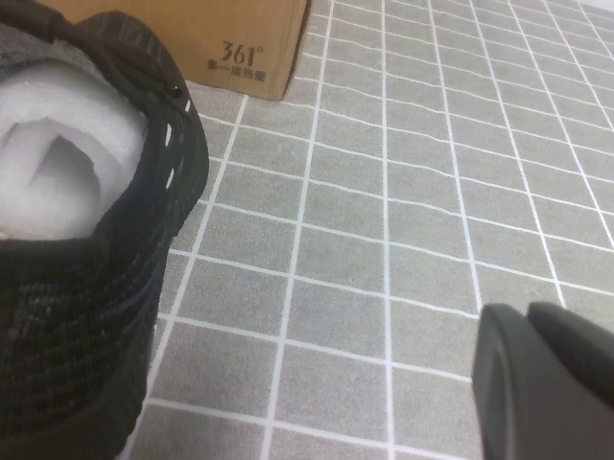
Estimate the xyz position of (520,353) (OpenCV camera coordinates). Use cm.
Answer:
(3.5, 1.8, 9.4)

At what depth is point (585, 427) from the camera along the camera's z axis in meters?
0.073

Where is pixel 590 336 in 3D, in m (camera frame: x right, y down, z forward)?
(0.049, 0.016, 0.100)

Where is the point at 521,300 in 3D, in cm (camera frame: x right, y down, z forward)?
(12.2, 3.3, 33.1)

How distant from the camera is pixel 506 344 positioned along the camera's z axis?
9.8 centimetres

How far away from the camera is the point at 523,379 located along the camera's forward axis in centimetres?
8.7

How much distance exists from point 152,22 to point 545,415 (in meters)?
0.353

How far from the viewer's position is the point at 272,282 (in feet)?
0.996

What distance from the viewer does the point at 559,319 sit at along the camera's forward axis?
108 millimetres

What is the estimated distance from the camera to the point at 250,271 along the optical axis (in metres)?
0.306

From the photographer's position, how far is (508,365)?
0.095 metres

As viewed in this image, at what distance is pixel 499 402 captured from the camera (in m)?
0.105

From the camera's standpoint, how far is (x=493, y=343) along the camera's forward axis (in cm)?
10.9
